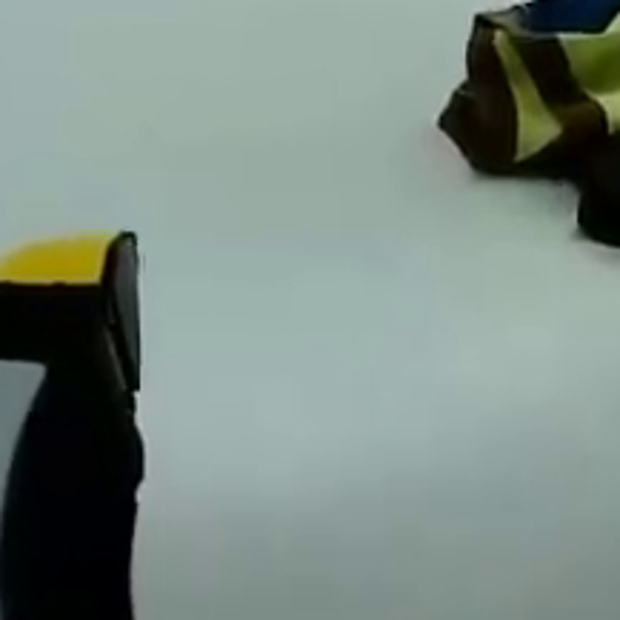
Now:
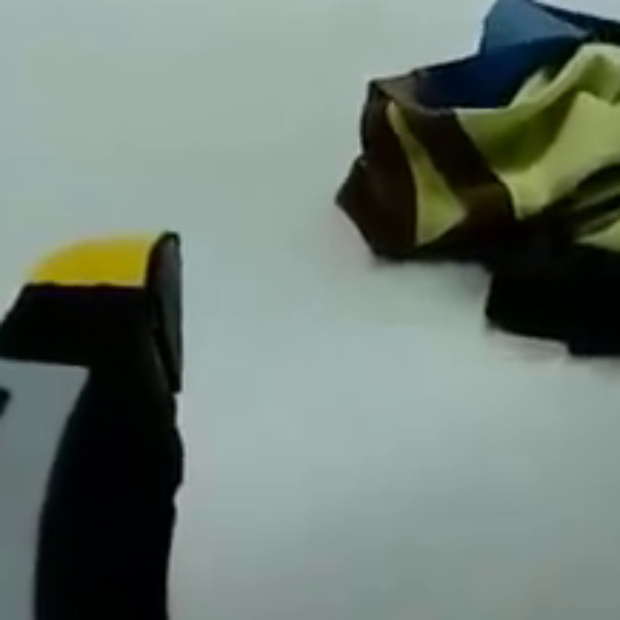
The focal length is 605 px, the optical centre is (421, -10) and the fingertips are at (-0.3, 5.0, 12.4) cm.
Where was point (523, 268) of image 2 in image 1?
[611, 186]
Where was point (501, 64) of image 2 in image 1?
[593, 1]
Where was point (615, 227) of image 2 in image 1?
out of view
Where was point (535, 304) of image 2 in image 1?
out of view
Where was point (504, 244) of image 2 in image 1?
[596, 157]
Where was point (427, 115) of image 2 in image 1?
[532, 39]
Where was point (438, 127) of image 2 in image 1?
[542, 50]
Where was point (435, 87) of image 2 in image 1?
[536, 18]
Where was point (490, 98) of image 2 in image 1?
[586, 26]
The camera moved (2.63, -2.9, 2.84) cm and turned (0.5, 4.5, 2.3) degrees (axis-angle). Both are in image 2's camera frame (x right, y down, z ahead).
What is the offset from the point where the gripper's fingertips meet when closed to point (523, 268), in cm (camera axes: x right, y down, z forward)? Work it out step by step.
Match in image 1: (611, 186)
Lens distortion: too large to triangulate
Depth ≈ 23.1 cm
Right of the camera ≈ 4.3 cm
Down from the camera ≈ 11.6 cm
From the fingertips = (right, down, depth) − fingertips = (4.3, 11.6, 23.1) − (-0.3, 5.0, 12.4) = (4.6, 6.6, 10.7) cm
Would the fingertips close on that exact spot? no
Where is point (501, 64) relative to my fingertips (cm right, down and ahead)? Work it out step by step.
Match in image 1: (593, 1)
Lens distortion: small
Without the rotation = (593, 1) rotated by (-0.5, -4.5, -2.3) degrees = (543, 0)
Shift in y = 0 − 64 = -64 px
Pixels from centre = 0 − (-10) = 10 px
Depth = (focal length × move down − pixels from centre × move ahead) ÷ shift = (605 × (-2.9) − 10 × 2.84) ÷ (-64) = (-1754.5 − 28.4) ÷ (-64) = -1782.9 ÷ (-64) = 27.9 cm
Right of the camera = (x − centre x) × depth ÷ focal length = (501 − 421) × 27.9 ÷ 605 = 3.7 cm
Down from the camera = (y − centre y) × depth ÷ focal length = (64 − (-10)) × 27.9 ÷ 605 = 3.4 cm
From the fingertips = (right, down, depth) − fingertips = (3.7, 3.4, 27.9) − (-0.3, 5.0, 12.4) = (4.0, -1.6, 15.5) cm
Would the fingertips close on that exact spot? no
